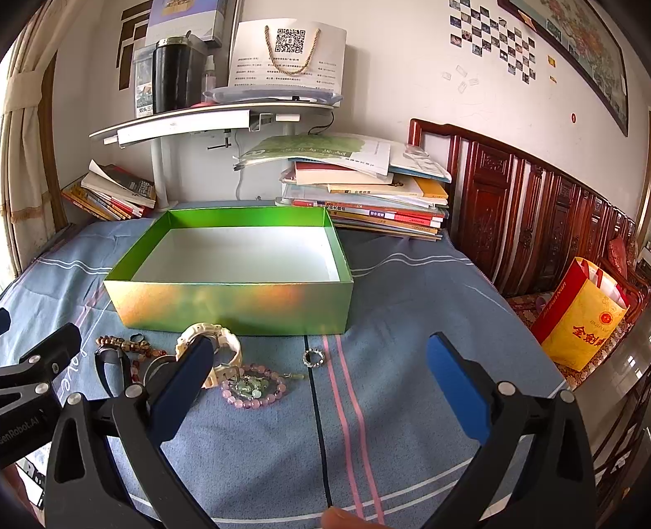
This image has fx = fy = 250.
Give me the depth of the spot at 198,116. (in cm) About 29.5 centimetres.
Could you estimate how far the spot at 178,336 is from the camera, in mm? About 246 millimetres.
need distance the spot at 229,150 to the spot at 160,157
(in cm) About 18.7 centimetres.
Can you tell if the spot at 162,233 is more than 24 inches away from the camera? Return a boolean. False
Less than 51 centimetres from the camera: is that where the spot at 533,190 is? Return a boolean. False
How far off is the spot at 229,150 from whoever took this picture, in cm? About 58.3 centimetres.
